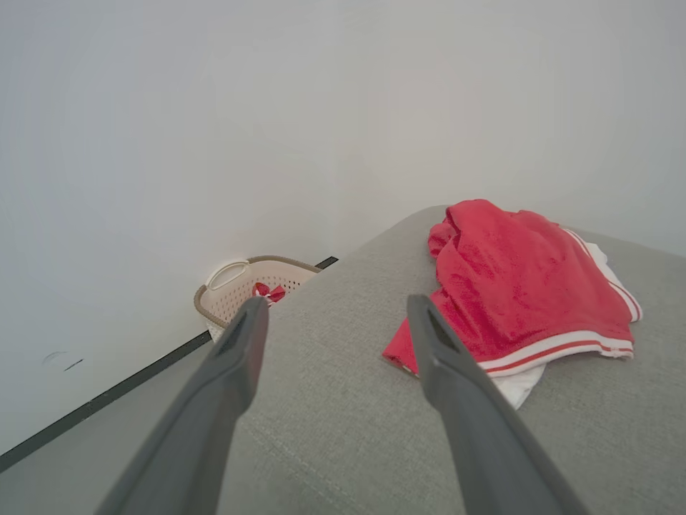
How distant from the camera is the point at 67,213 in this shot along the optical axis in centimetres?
53.9

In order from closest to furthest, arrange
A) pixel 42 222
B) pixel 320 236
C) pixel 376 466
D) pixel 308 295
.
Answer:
pixel 376 466, pixel 308 295, pixel 42 222, pixel 320 236

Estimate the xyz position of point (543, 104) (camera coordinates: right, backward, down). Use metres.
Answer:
(0.345, -0.601, -0.264)

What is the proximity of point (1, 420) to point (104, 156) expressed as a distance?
490mm

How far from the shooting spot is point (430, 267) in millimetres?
409

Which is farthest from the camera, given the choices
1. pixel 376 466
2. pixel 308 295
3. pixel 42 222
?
pixel 42 222

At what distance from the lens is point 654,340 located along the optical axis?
0.285 meters

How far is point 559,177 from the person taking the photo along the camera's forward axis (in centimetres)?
62.8

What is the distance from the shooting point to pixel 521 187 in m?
0.674

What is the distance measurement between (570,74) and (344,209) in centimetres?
56.7

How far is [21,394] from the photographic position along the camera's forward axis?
1.882 ft

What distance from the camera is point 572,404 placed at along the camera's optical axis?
9.49 inches

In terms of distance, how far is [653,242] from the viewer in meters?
0.580

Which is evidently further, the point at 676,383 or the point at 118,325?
the point at 118,325

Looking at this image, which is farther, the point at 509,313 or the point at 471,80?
the point at 471,80

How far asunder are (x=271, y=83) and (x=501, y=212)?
1.947 ft

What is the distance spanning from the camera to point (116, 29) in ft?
1.652

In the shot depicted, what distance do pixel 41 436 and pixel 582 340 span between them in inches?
34.87

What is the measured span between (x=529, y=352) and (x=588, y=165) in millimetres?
506

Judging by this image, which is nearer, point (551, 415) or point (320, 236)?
point (551, 415)

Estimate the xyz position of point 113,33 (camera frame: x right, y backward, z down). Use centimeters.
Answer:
(-33.1, -50.3, -32.4)

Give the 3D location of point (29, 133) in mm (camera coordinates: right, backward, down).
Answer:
(-429, -470, -171)

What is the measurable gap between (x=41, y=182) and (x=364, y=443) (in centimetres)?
57.7
